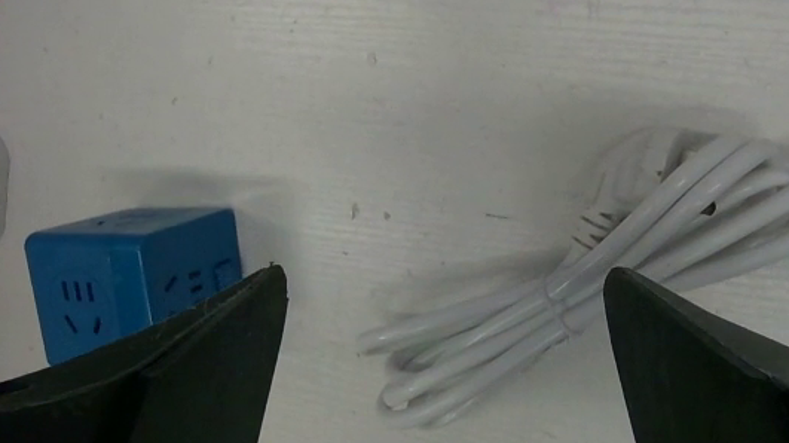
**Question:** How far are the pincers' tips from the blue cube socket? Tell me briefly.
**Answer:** 139 mm, roughly.

